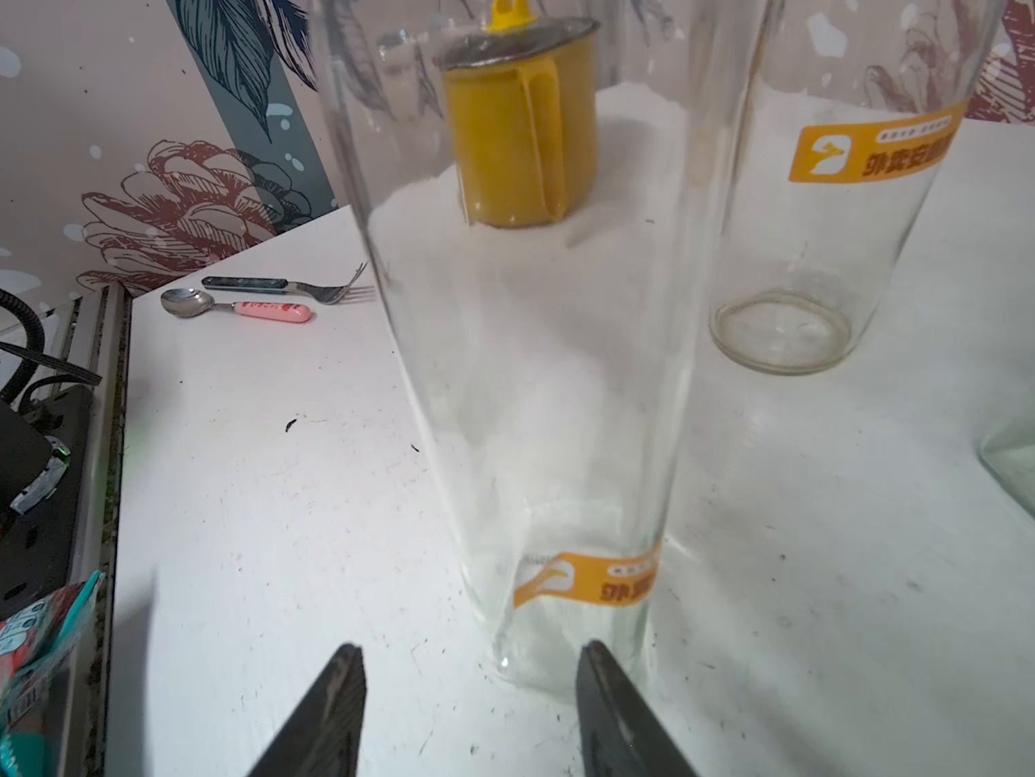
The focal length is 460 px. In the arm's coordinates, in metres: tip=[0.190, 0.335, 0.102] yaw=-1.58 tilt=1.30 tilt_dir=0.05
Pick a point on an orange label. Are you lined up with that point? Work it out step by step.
Orange label: at (843, 154)
Spot straight below the gripper: (524, 775)
Gap right in the image ≈ 0.145 m
Gap up in the image ≈ 0.149 m
Image right, in the arm's axes = (cos(yaw), sin(yaw)) = (cos(-1.58), sin(-1.58)) = (-0.009, -1.000)
Image up, in the arm's axes = (-sin(yaw), cos(yaw)) = (1.000, -0.009)
Move = gap right × image right + gap up × image up = 0.145 × (-0.009, -1.000) + 0.149 × (1.000, -0.009) = (0.148, -0.146) m
Target = tip + move = (0.190, 0.335) + (0.148, -0.146) = (0.338, 0.189) m
Length of the move = √(0.148² + (-0.146)²) = 0.208 m
Lined up (within 0.02 m)? 0.208 ≥ 0.02, so no
